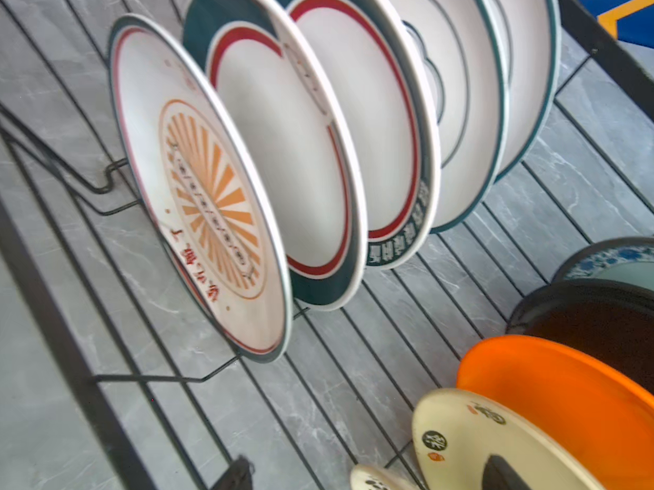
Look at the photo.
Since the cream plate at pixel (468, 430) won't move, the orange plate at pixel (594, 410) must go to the left in the image to meet it.
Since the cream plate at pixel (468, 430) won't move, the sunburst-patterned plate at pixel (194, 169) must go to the right in the image to meet it.
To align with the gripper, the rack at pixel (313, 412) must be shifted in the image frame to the right.
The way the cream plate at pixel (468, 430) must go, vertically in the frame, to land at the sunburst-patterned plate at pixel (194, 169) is up.
